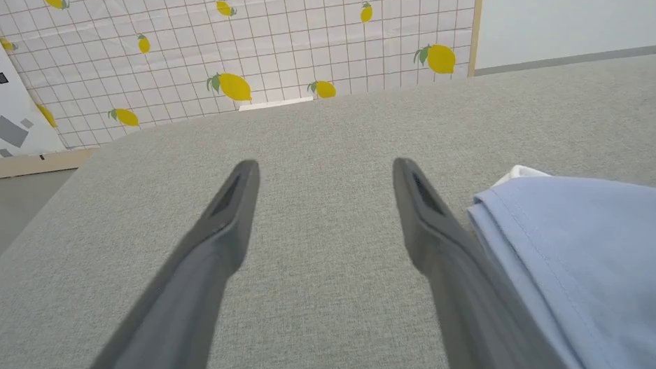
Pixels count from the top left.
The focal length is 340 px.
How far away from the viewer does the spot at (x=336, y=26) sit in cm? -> 85.8
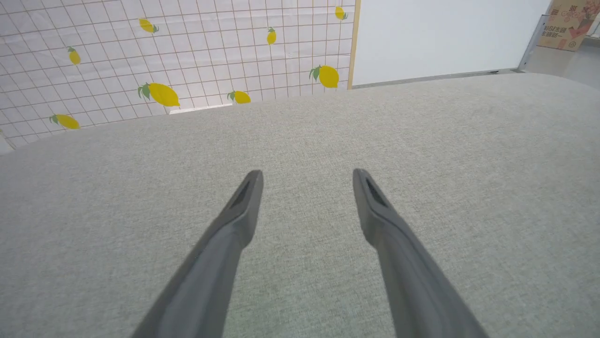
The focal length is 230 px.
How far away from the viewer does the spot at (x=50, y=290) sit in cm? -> 14.0
